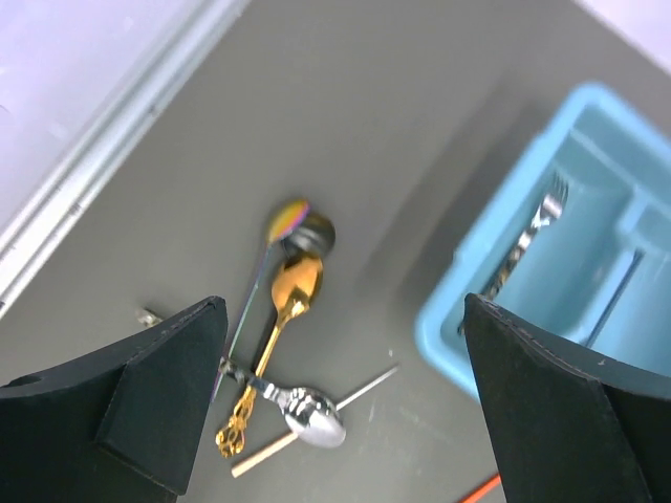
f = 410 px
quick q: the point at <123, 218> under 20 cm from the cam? no
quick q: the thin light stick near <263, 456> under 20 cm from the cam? no
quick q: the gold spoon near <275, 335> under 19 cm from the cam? no
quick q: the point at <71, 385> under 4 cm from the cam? no
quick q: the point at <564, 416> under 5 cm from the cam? no
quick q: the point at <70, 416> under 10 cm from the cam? yes
